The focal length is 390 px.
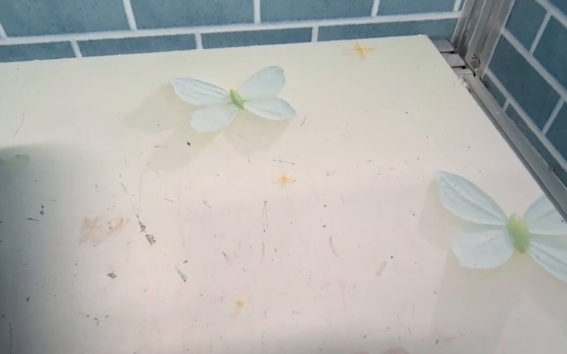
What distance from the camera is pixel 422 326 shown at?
20.9 centimetres

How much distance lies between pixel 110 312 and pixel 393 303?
0.530 feet

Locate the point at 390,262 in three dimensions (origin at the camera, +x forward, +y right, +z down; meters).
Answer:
(0.239, 0.067, 0.051)

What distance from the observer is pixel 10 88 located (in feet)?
1.203

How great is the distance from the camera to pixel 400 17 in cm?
46.9

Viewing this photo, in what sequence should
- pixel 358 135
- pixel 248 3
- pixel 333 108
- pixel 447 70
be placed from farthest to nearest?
pixel 248 3 → pixel 447 70 → pixel 333 108 → pixel 358 135

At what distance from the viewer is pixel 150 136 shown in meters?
0.321

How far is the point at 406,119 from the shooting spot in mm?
349

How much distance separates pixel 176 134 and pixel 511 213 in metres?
0.256

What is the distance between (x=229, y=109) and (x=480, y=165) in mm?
206

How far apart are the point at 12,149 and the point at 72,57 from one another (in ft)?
0.515

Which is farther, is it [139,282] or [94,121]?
[94,121]

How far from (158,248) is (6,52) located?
12.33 inches

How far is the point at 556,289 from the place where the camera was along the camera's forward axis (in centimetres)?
22.9

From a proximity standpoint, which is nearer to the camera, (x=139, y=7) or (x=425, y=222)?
(x=425, y=222)

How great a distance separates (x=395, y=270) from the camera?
0.235 meters

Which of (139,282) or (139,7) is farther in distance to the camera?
(139,7)

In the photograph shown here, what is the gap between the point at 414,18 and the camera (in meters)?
0.471

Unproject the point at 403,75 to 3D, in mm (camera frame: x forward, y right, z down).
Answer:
(398, 115, -86)

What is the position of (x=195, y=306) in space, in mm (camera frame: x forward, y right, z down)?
(213, -50, 70)

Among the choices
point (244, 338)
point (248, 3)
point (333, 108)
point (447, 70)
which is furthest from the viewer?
point (248, 3)

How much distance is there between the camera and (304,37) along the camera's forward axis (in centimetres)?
46.2

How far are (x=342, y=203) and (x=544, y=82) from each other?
0.258 m
